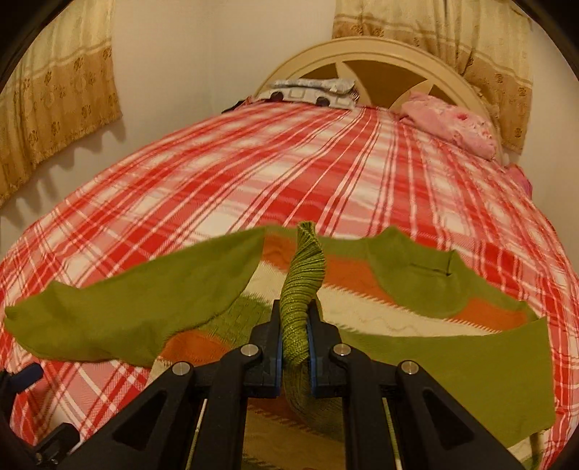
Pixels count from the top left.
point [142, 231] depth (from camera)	269mm
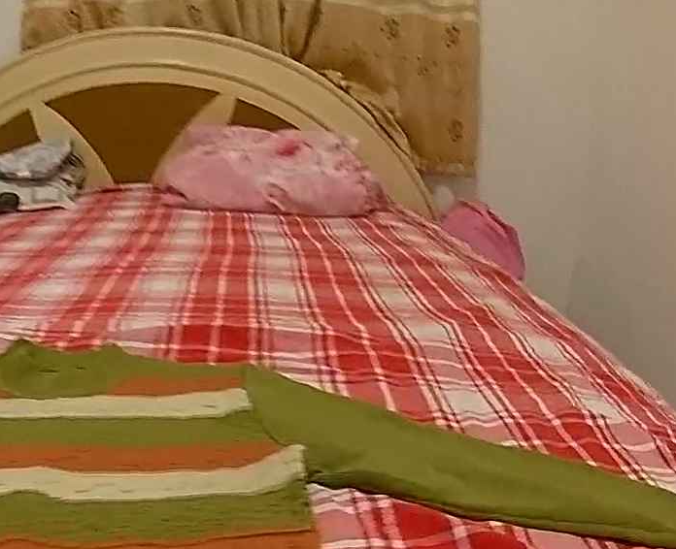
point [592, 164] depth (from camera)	2137mm
